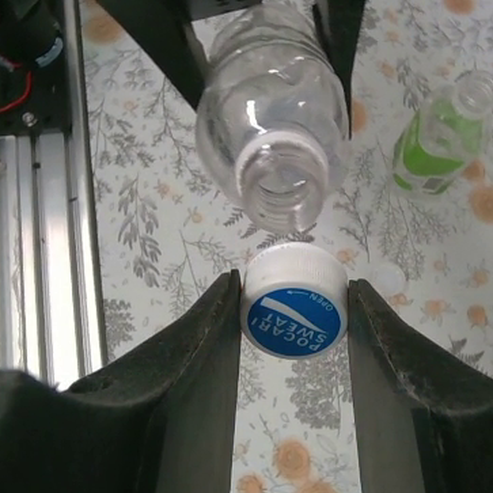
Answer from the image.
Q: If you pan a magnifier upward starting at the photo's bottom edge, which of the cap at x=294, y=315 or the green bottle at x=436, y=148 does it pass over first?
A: the cap
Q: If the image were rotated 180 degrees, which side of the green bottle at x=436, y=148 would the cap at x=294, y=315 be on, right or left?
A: right
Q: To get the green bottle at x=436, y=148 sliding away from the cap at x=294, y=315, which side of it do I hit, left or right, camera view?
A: left
